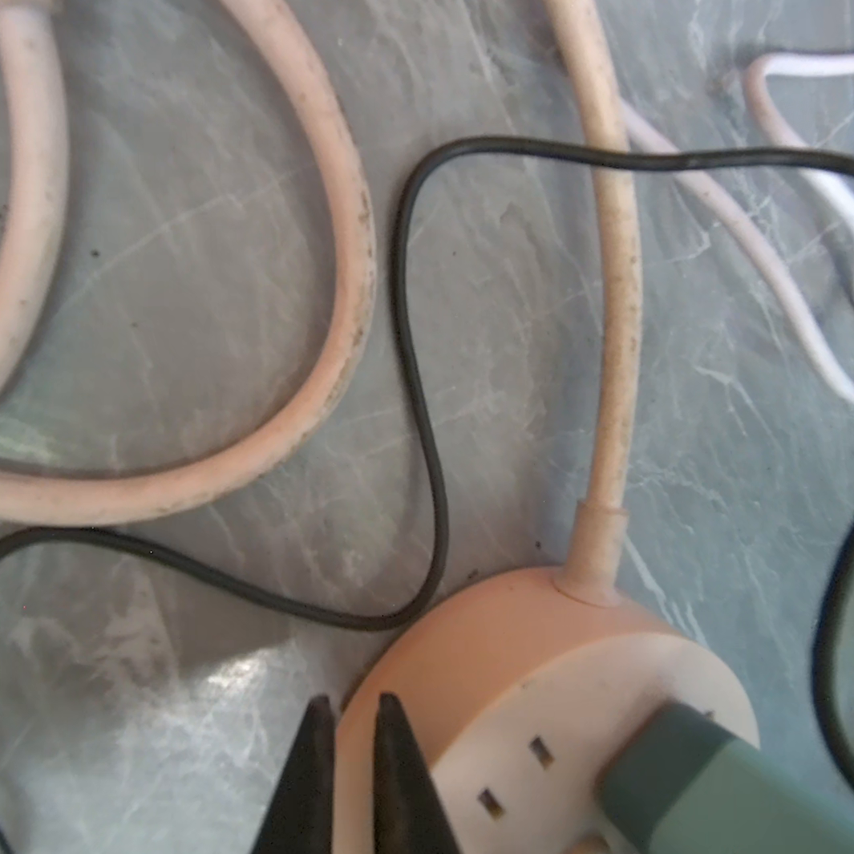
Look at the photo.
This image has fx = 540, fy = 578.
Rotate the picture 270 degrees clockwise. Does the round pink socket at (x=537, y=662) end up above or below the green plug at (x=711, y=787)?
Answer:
below
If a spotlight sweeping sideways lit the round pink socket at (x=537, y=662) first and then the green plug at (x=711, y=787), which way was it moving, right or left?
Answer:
right
